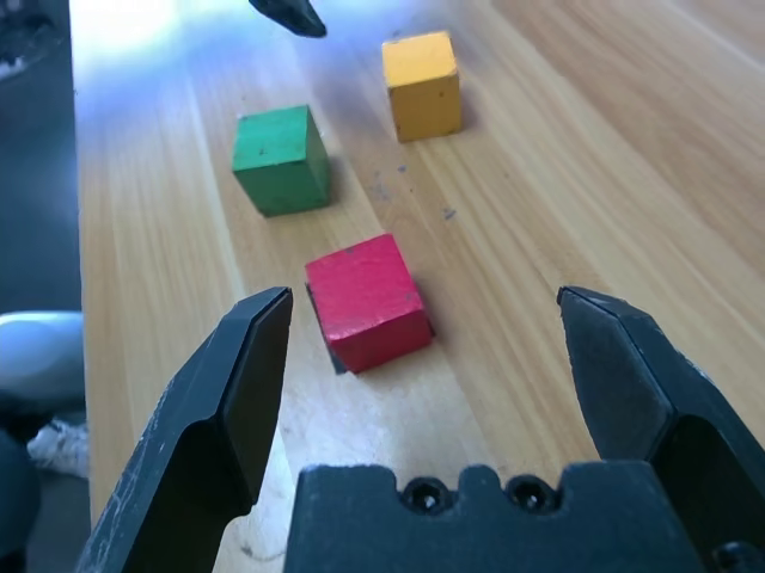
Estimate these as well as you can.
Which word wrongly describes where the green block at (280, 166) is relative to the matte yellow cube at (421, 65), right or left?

right

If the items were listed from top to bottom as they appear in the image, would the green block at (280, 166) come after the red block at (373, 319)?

no

